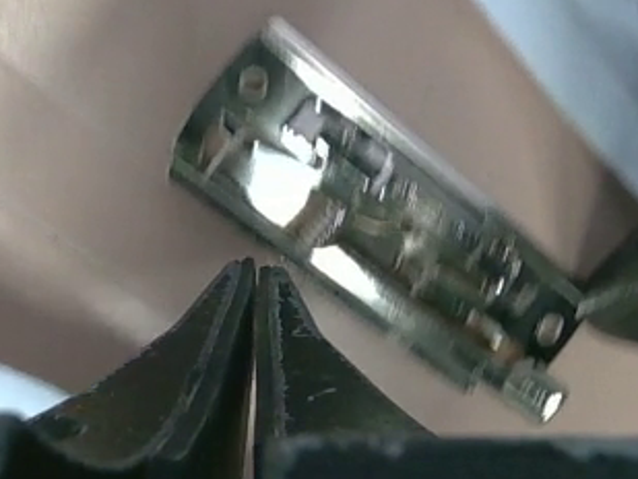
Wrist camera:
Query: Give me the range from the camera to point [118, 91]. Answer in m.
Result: 0.143
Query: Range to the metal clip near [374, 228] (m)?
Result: 0.165
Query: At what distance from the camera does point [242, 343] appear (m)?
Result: 0.109
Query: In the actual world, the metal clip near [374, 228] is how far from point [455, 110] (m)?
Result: 0.028
